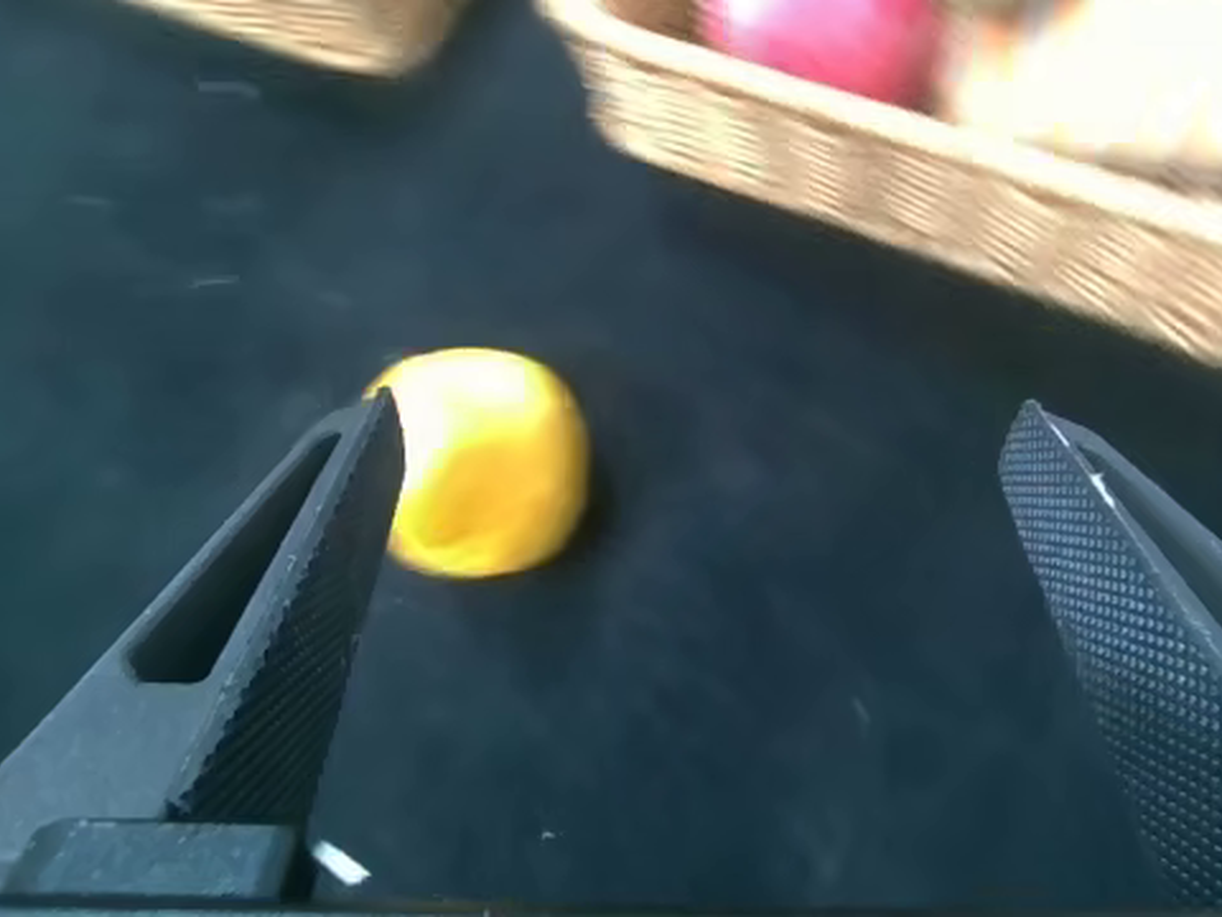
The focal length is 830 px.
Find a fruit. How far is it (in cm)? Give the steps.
Position in the image: (497, 447)
Edges: (467, 349), (500, 573)
Apparent size = sqrt((500 - 467)^2 + (573 - 349)^2) = 226 px
Physical size: about 6.9 cm
Distance = focal length * physical size / apparent size = 830 * 6.9 / 226 = 25.3 cm
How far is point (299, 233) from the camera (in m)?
0.34
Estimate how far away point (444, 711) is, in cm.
28.4
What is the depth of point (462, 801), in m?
0.28
